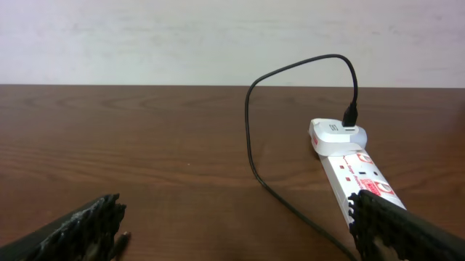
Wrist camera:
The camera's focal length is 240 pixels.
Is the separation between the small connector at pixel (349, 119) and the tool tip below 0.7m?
Yes

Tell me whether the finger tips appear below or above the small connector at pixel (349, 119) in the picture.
Below

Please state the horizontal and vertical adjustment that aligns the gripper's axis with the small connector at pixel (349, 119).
0.167m to the right, then 0.054m down

